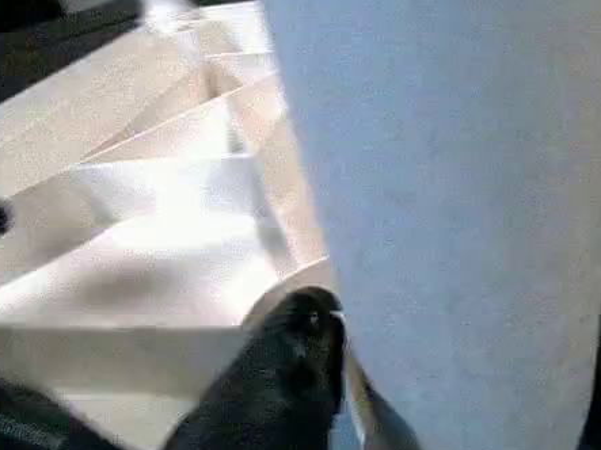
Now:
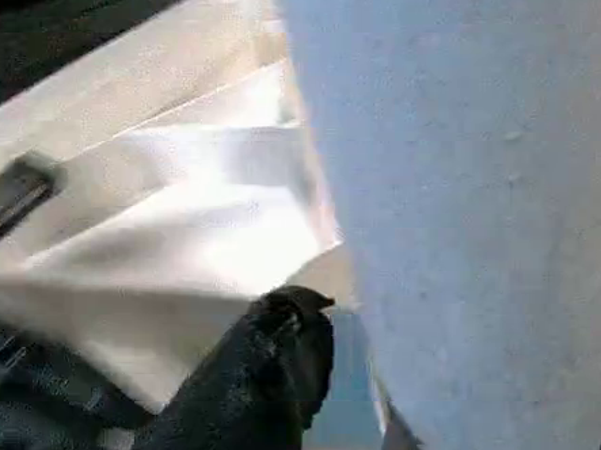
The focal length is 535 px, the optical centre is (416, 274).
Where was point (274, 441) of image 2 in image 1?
on the gripper
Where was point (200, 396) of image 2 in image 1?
on the gripper
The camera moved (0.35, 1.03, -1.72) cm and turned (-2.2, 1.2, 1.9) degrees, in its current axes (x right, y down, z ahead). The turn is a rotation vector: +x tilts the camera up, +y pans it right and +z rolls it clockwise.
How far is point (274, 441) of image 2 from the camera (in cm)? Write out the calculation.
In image 1: it moves with the camera, so can't triangulate
Depth by eye ~ 7.1 cm
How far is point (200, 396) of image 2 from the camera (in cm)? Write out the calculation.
In image 1: it moves with the camera, so can't triangulate
Depth by eye ~ 6.7 cm
